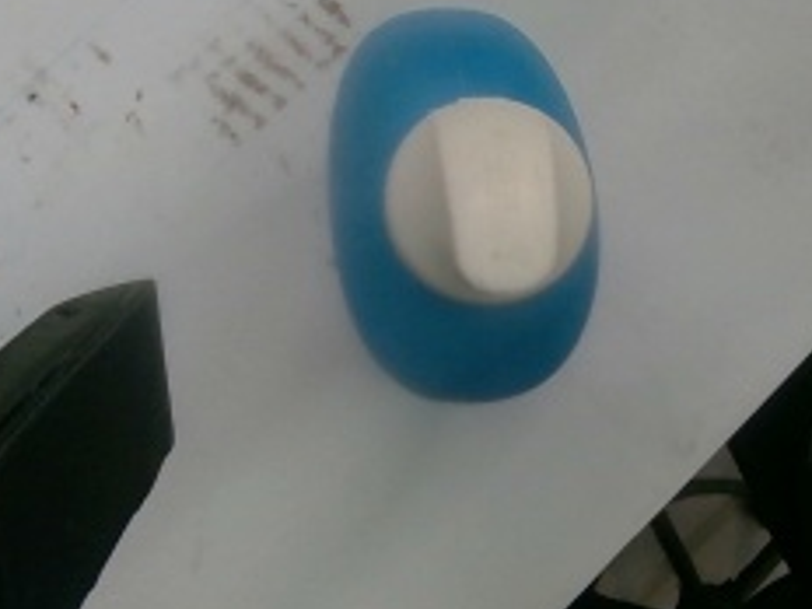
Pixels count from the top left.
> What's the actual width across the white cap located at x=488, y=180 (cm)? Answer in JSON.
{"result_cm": 3.2}
